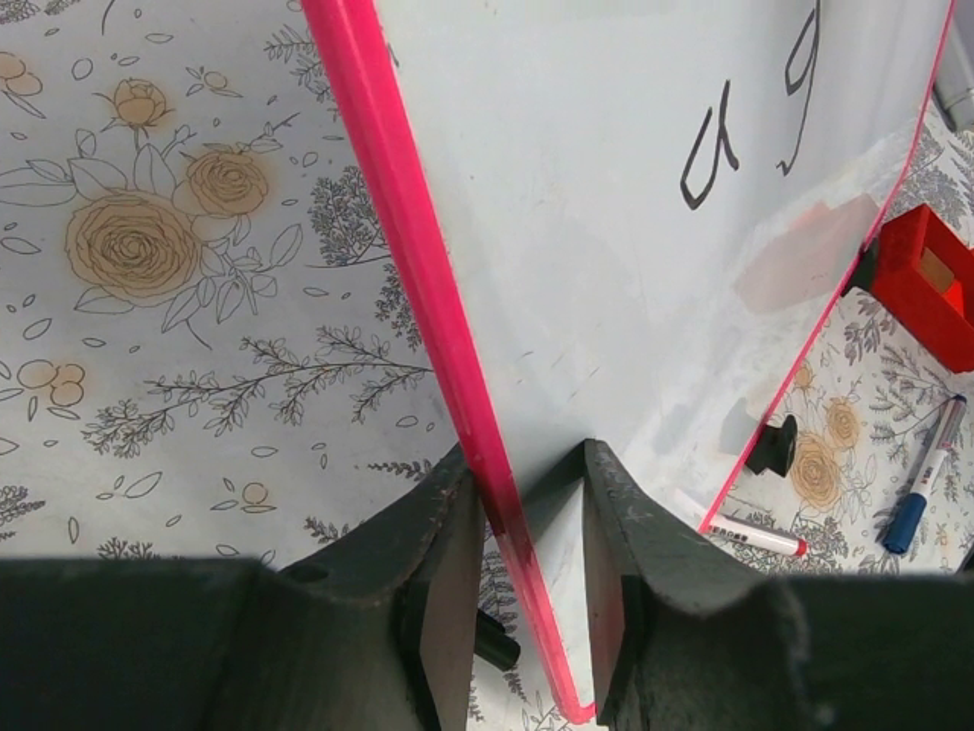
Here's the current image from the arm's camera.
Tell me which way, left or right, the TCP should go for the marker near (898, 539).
right
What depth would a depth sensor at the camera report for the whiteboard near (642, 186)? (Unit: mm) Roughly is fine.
126
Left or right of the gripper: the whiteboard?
right
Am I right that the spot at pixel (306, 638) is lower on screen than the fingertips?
yes
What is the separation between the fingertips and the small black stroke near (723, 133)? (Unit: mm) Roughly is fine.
87
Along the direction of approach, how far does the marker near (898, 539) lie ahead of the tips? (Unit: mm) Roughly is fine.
78
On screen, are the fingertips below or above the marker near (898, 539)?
above
